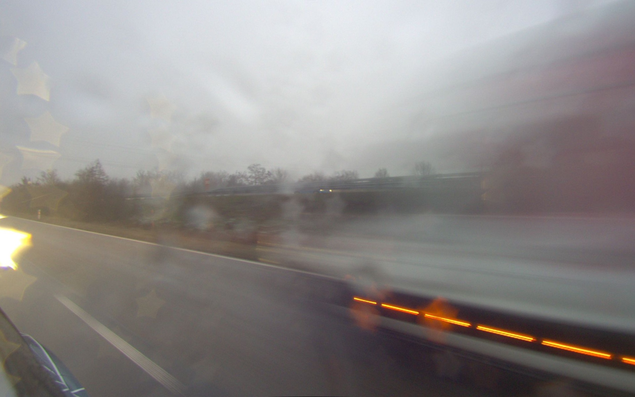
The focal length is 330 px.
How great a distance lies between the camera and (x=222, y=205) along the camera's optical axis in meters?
30.2

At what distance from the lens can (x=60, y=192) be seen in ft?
159

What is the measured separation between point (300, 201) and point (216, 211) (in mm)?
9818

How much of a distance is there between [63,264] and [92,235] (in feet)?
32.4

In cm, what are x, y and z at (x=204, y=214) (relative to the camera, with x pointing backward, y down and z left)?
(-3050, 153, 1002)

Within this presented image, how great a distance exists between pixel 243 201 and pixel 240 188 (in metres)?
2.28

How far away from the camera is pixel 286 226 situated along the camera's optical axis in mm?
21900

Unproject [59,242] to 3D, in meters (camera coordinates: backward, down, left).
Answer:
(-13.34, 1.78, 10.23)

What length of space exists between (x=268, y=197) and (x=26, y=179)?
71.3m

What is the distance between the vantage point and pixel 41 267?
26.7 feet

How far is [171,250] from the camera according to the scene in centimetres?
1068

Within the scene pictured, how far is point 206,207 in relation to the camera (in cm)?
3145

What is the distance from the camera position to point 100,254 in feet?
32.5

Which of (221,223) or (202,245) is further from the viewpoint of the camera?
(221,223)

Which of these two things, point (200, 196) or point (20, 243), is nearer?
point (20, 243)

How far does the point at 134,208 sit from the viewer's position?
43040mm

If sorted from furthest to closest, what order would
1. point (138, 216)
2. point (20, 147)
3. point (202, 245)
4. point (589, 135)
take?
point (138, 216) > point (202, 245) > point (20, 147) > point (589, 135)

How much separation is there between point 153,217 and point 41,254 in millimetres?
29101

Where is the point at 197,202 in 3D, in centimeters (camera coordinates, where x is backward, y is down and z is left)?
(-3395, 51, 1186)

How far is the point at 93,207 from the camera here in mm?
39455

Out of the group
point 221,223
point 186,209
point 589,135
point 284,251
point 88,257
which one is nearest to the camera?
point 589,135

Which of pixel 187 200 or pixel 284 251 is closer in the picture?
pixel 284 251

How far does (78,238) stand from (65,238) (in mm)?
1276
